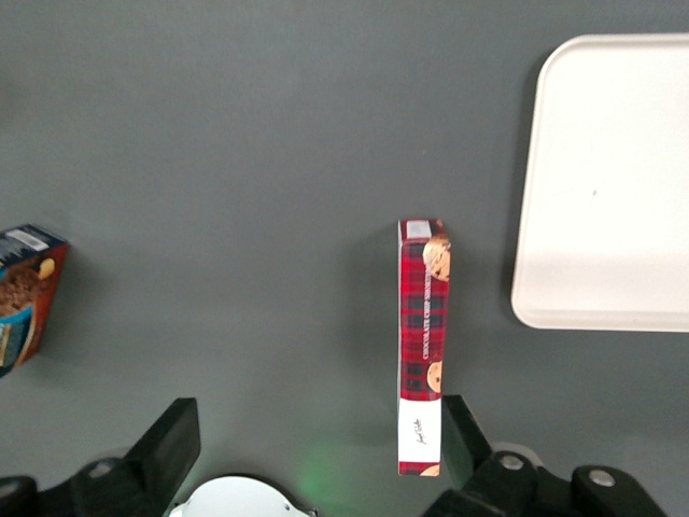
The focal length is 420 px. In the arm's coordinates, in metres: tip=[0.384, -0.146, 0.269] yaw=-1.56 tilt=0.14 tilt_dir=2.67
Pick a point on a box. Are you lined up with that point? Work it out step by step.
Box: pixel (32, 253)
Spot straight below the gripper: (351, 239)
Offset right in the image ~ -0.302 m
Offset up in the image ~ -0.005 m
Image right, in the arm's axes = (cos(yaw), sin(yaw)) = (cos(-1.56), sin(-1.56)) = (0.011, -1.000)
Image up, in the arm's axes = (-sin(yaw), cos(yaw)) = (1.000, 0.011)
Move = offset right * image right + offset up * image up = -0.302 * (0.011, -1.000) + (-0.005) * (1.000, 0.011) = (-0.008, 0.302) m
Target = tip + move = (0.384, -0.146) + (-0.008, 0.302) = (0.376, 0.156) m
Distance to move = sqrt((-0.008)**2 + 0.302**2) = 0.302 m
Lined up (within 0.02 m)? 0.302 >= 0.02, so no
